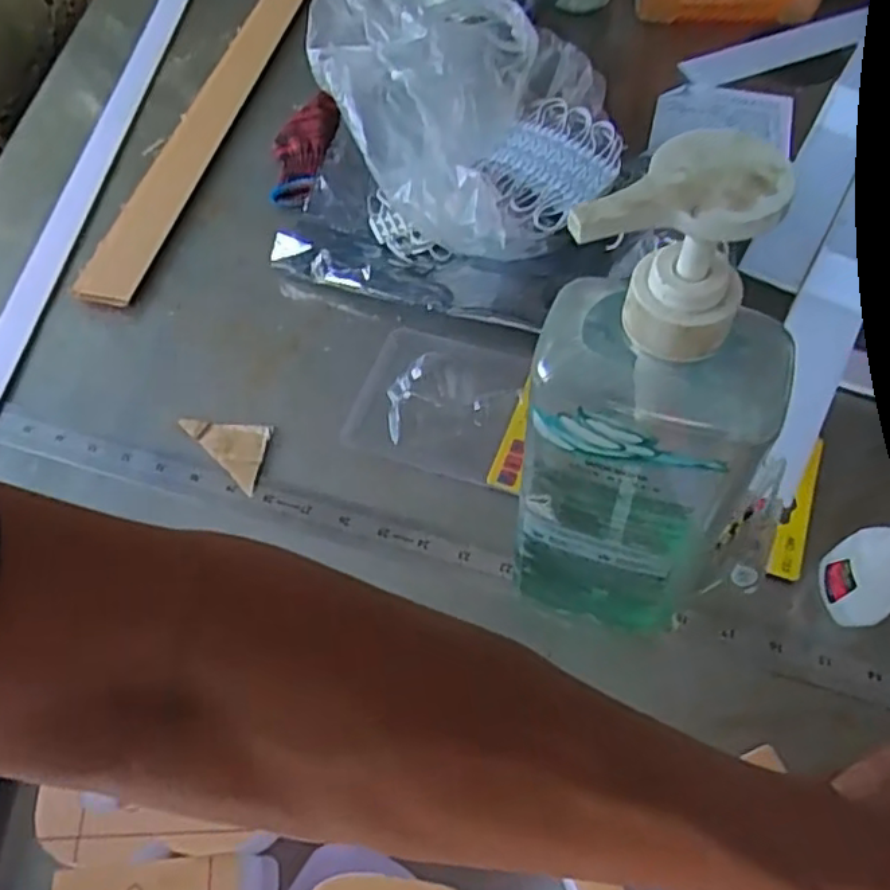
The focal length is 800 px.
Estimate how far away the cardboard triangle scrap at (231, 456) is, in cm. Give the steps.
Opposite edges: (180, 429), (273, 429)
Actual size ≈ 6.0 cm
Size in pixels = 273 − 180 = 93 px
Distance = focal length × actual size / size in pixels = 800 × 6.0 / 93 = 51.6 cm
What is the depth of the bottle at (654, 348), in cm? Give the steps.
Opposite edges: (723, 130), (601, 622)
Actual size ≈ 21.1 cm
Size in pixels = √((723 − 601)² + (622 − 130)²) = 507 px
Distance = focal length × actual size / size in pixels = 800 × 21.1 / 507 = 33.3 cm
